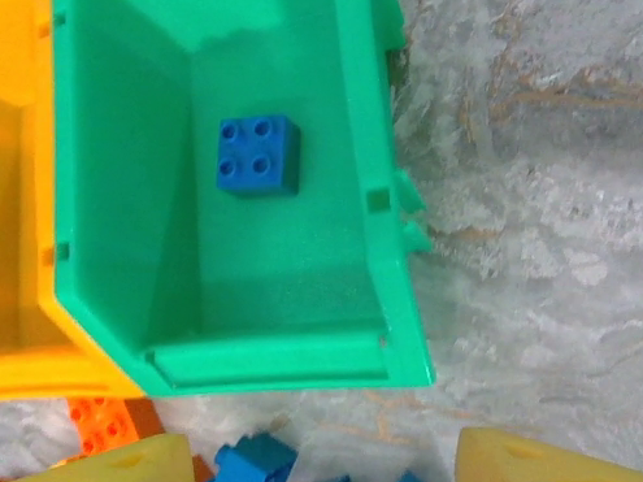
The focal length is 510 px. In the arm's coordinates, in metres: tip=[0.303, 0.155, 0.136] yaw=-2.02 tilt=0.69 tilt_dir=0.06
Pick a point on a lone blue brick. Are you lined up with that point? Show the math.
Lone blue brick: at (257, 155)
Where the gripper would land if lowered vertically: (435, 389)
Offset right in the picture ≈ -0.066 m
Offset up in the picture ≈ 0.099 m
Picture right, in the arm's axes = (cos(yaw), sin(yaw)) = (cos(-2.02), sin(-2.02)) = (-0.434, -0.901)
Picture up, in the arm's axes = (-sin(yaw), cos(yaw)) = (0.901, -0.434)
Move = offset right · picture right + offset up · picture up = -0.066 · (-0.434, -0.901) + 0.099 · (0.901, -0.434) = (0.118, 0.017) m
New position = tip + move = (0.303, 0.155) + (0.118, 0.017) = (0.421, 0.172) m
Distance to move = √(0.118² + 0.017²) = 0.119 m
Lined up (within 0.02 m)? 0.119 ≥ 0.02, so no
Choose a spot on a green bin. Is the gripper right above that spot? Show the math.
Green bin: at (278, 360)
Where the gripper would land if lowered vertically: (435, 389)
Offset right in the picture ≈ -0.049 m
Offset up in the picture ≈ 0.013 m
Picture right, in the arm's axes = (cos(yaw), sin(yaw)) = (cos(-2.02), sin(-2.02)) = (-0.434, -0.901)
Picture up, in the arm's axes = (-sin(yaw), cos(yaw)) = (0.901, -0.434)
Move = offset right · picture right + offset up · picture up = -0.049 · (-0.434, -0.901) + 0.013 · (0.901, -0.434) = (0.033, 0.039) m
New position = tip + move = (0.303, 0.155) + (0.033, 0.039) = (0.336, 0.194) m
Distance to move = √(0.033² + 0.039²) = 0.051 m
Lined up (within 0.02 m)? 0.051 ≥ 0.02, so no
